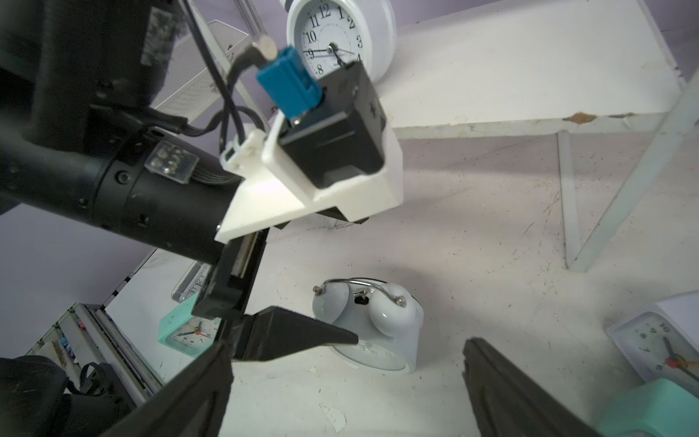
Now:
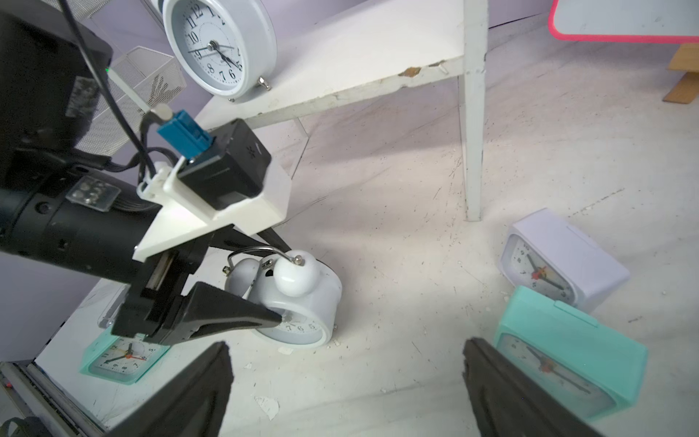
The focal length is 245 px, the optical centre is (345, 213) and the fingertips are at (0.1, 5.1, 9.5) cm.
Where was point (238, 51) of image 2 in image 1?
[359, 57]
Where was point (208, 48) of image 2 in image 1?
[326, 51]
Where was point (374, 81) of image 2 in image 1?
[528, 120]
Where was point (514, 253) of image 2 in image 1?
[637, 326]
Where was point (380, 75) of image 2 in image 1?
[537, 115]
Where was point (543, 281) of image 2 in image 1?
[681, 371]
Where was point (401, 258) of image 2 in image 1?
[484, 295]
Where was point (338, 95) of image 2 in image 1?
[475, 127]
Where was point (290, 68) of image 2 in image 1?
[398, 75]
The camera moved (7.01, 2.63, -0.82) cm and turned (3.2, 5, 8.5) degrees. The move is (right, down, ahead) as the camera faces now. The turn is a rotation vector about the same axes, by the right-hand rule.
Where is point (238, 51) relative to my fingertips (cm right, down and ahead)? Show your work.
In image 1: (359, 57)
Lens distortion: small
With the camera's turn undone = (359, 57) rotated by (-3.2, -5, -8.5) degrees = (316, 76)
Parallax in x = 316 − 238 = 78 px
Pixels from centre = 316 − 345 = -29 px
Depth = (focal length × move right − pixels from centre × move ahead) / parallax = (245 × 7.01 − (-29) × (-0.82)) / 78 = (1717.45 − 23.78) / 78 = 1693.67 / 78 = 21.7 cm
Right of the camera ≈ -9.5 cm
Down from the camera ≈ -13.3 cm
From the fingertips = (right, down, depth) − fingertips = (-9.5, -13.3, 21.7) − (0.1, 5.1, 9.5) = (-9.6, -18.4, 12.2) cm
Is that point where the fingertips would close? no
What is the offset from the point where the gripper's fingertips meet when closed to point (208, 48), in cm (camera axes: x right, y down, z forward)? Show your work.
In image 1: (326, 51)
Lens distortion: small
With the camera's turn undone = (326, 51) rotated by (-3.2, -5, -8.5) degrees = (283, 74)
Parallax in x = 283 − 208 = 75 px
Pixels from centre = 283 − 345 = -62 px
Depth = (focal length × move right − pixels from centre × move ahead) / parallax = (245 × 7.01 − (-62) × (-0.82)) / 75 = (1717.45 − 50.84) / 75 = 1666.61 / 75 = 22.2 cm
Right of the camera ≈ -12.4 cm
Down from the camera ≈ -13.9 cm
From the fingertips = (right, down, depth) − fingertips = (-12.4, -13.9, 22.2) − (0.1, 5.1, 9.5) = (-12.5, -19.0, 12.7) cm
Is that point where the fingertips would close? no
